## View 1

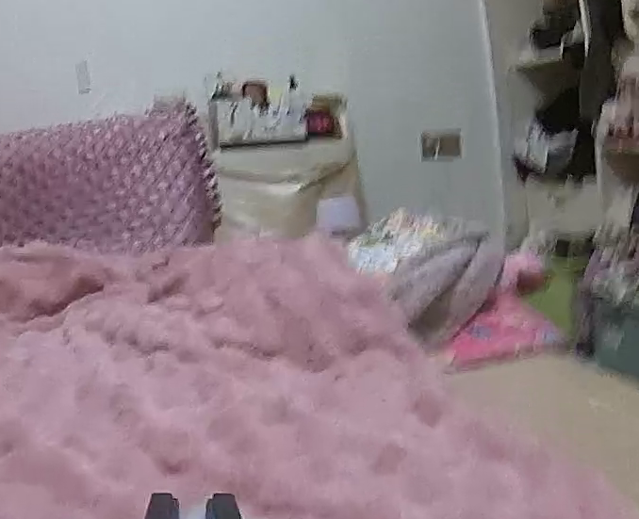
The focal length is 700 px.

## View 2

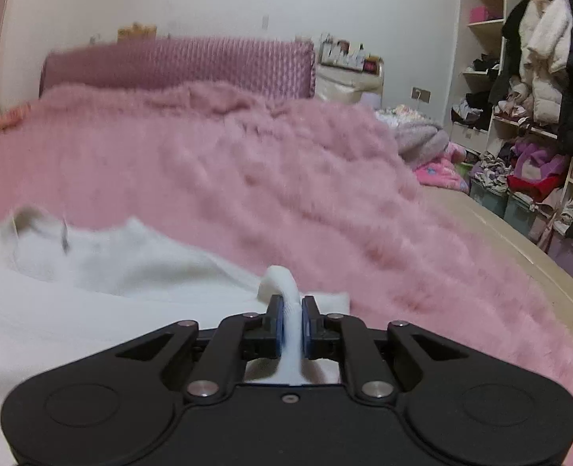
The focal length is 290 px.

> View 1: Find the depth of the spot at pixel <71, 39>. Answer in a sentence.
Relative to the camera, the spot at pixel <71, 39> sits at a depth of 2.12 metres.
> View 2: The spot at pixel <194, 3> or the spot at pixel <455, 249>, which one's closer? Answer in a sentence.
In the comparison between the spot at pixel <455, 249> and the spot at pixel <194, 3>, the closer to the camera is the spot at pixel <455, 249>.
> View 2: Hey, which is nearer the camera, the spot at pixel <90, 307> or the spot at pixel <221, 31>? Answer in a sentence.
Of the spot at pixel <90, 307> and the spot at pixel <221, 31>, the shallower in depth is the spot at pixel <90, 307>.
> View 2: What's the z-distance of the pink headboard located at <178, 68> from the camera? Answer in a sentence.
The camera sees the pink headboard located at <178, 68> at a depth of 1.53 metres.
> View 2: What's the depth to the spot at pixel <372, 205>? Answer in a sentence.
The spot at pixel <372, 205> sits 0.41 metres from the camera.
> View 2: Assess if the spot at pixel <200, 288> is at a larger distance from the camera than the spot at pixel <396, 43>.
No.
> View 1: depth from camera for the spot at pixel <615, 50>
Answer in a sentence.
Measured from the camera, the spot at pixel <615, 50> is 2.06 metres away.
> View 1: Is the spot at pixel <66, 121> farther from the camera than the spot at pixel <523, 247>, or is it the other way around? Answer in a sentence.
Ranking the spot at pixel <66, 121> and the spot at pixel <523, 247> by depth, the farther comes out as the spot at pixel <523, 247>.
